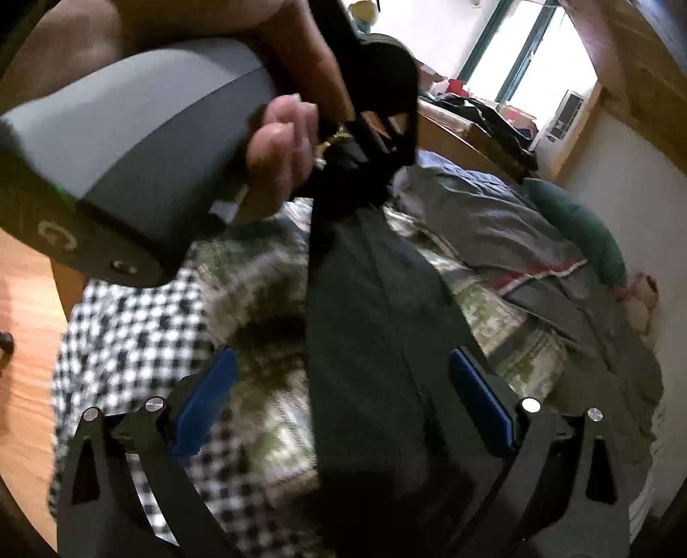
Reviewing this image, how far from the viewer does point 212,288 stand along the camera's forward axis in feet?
0.60

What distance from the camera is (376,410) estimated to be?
14.4 centimetres

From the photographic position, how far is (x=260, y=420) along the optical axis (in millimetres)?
132

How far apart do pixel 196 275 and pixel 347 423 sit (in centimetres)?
16.7

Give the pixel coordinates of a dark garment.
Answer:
(378, 309)

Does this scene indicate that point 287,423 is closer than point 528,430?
No

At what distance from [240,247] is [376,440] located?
0.18 metres

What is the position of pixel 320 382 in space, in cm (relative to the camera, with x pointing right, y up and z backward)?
(-1.5, -6.4, -15.0)

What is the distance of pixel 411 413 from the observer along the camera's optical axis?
149mm

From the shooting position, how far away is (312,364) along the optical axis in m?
0.16

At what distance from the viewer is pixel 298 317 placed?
7.22 inches

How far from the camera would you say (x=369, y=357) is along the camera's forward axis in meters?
0.17

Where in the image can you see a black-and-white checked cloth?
(128, 326)

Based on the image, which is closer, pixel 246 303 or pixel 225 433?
pixel 225 433

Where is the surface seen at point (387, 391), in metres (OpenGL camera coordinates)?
(0.027, -0.074, -0.156)

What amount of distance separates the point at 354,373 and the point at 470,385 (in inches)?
3.25

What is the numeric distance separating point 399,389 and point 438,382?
0.03 m

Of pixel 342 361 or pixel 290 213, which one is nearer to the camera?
pixel 342 361

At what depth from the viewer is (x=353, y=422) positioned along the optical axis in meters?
0.14
